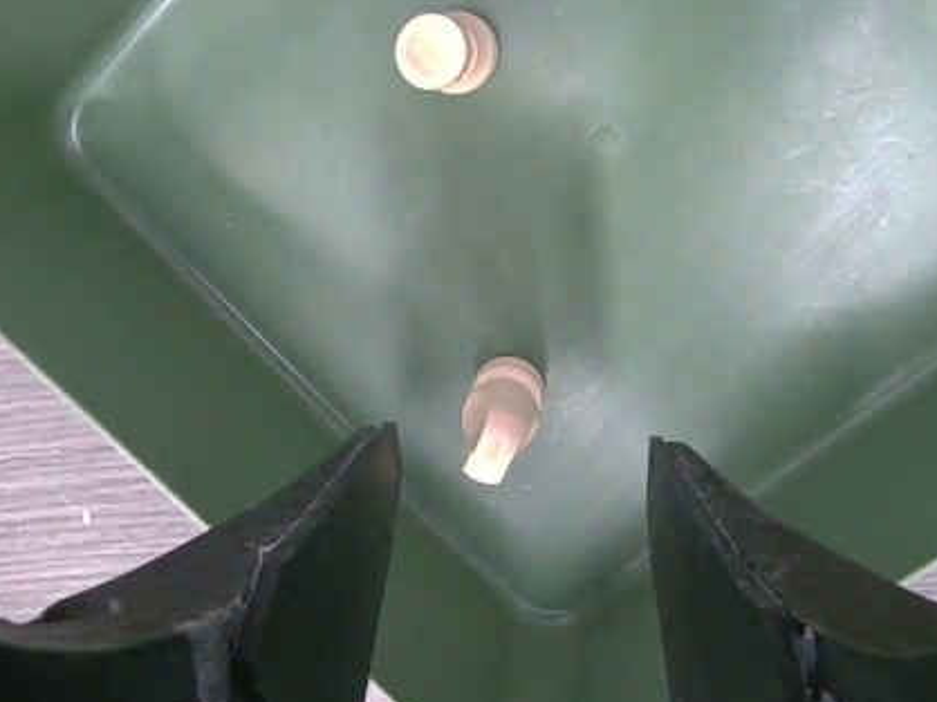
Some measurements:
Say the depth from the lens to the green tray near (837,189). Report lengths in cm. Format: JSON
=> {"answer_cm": 18.9}
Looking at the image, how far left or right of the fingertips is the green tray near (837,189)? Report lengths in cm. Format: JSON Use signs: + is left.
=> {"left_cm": -6.8}
